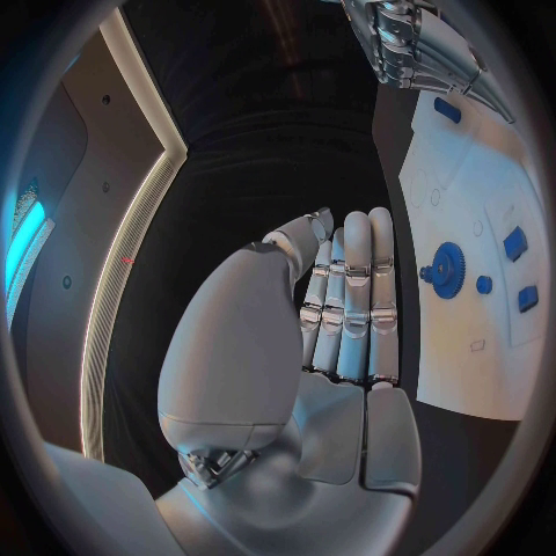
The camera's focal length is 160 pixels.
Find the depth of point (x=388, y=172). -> 358 millimetres
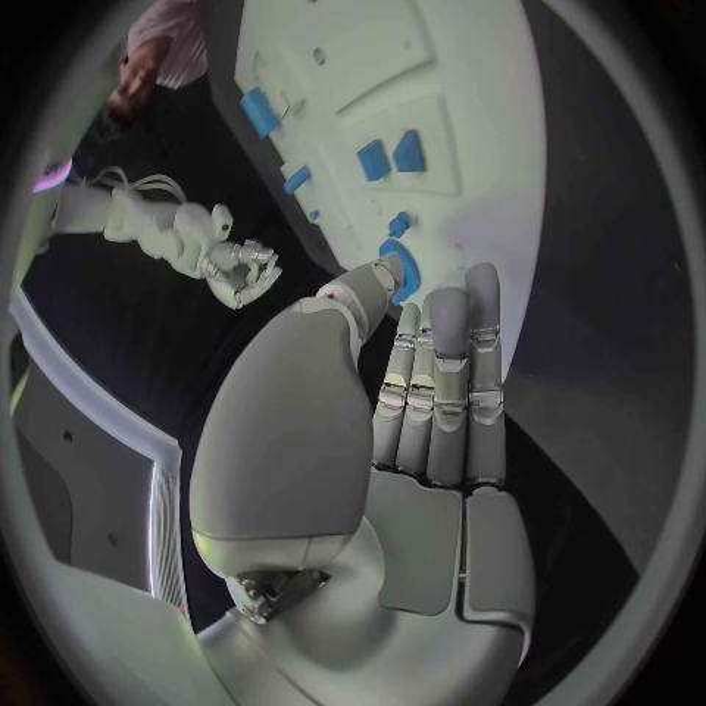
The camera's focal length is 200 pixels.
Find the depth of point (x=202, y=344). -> 1120 millimetres
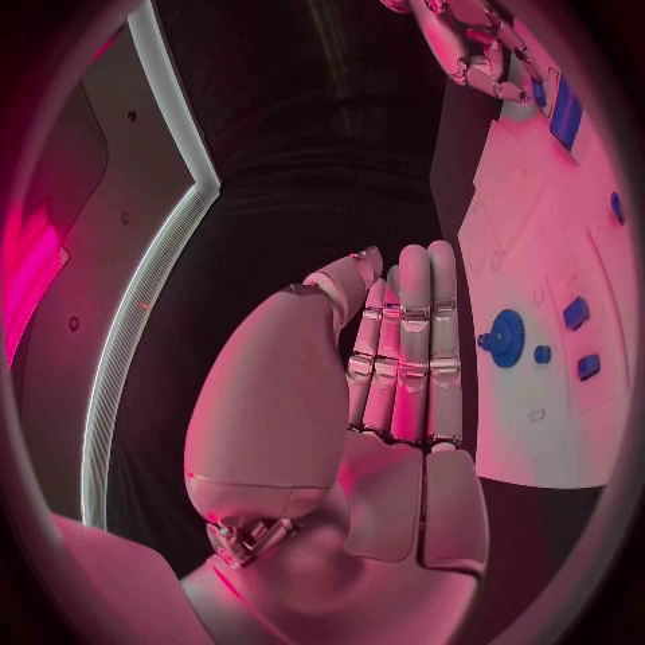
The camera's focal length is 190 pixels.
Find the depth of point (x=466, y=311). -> 289 millimetres
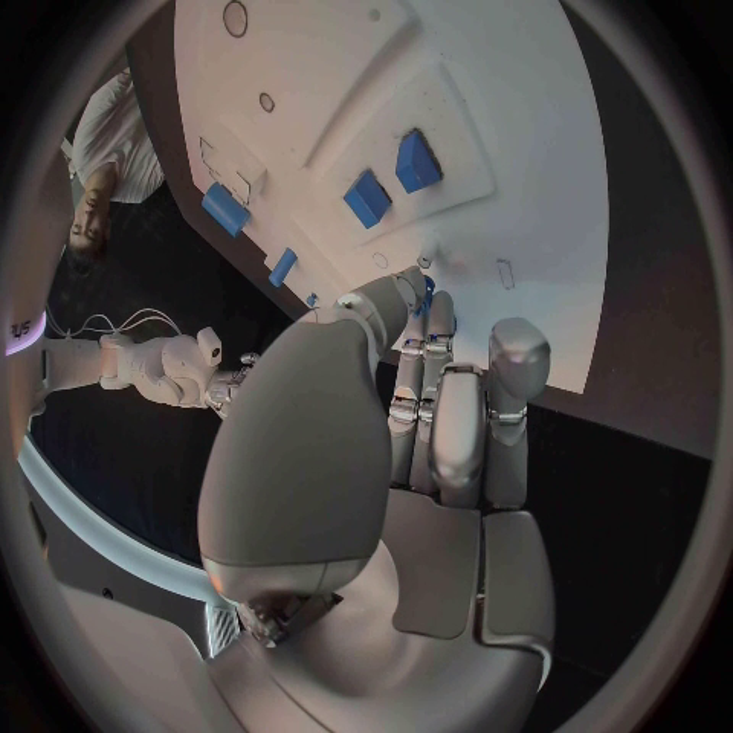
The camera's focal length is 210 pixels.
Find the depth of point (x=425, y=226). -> 113 millimetres
